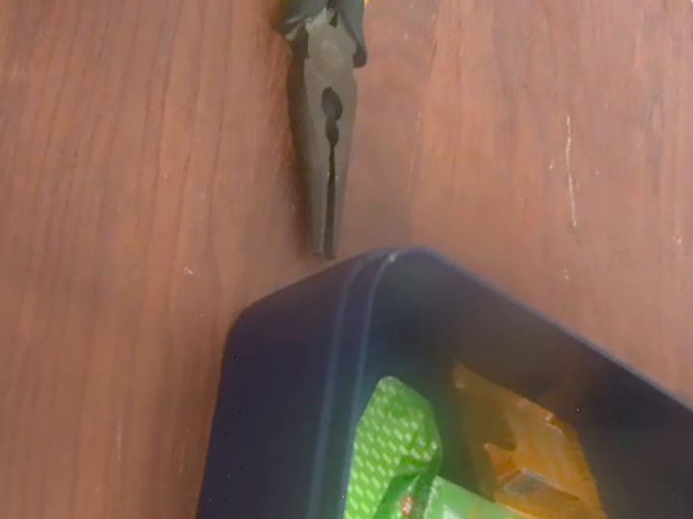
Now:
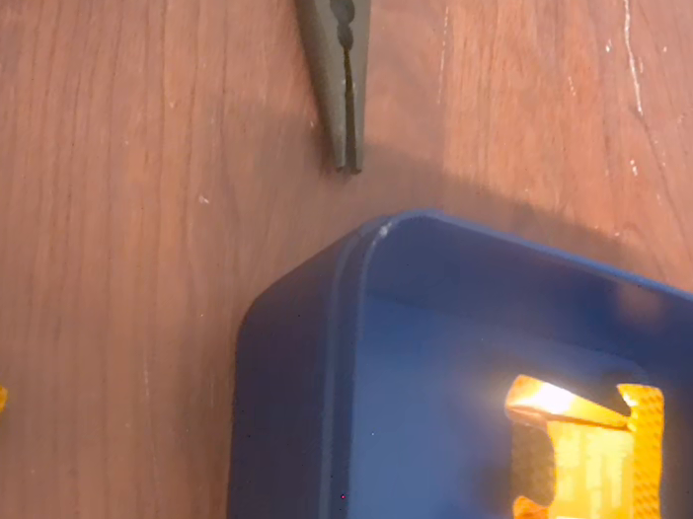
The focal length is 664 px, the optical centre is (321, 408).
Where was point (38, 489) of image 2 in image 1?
out of view
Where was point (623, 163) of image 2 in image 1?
[558, 269]
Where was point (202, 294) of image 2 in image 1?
[179, 363]
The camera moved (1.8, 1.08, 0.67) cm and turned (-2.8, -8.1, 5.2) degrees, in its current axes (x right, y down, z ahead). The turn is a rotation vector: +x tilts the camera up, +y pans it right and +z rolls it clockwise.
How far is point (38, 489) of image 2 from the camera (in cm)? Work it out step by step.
Same point in image 1: out of view, so can't triangulate
Depth ≈ 15.7 cm
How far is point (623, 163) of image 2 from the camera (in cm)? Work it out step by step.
Same point in image 1: (558, 269)
Lens distortion: small, but non-square pixels can throw off triangulation
Depth ≈ 28.5 cm
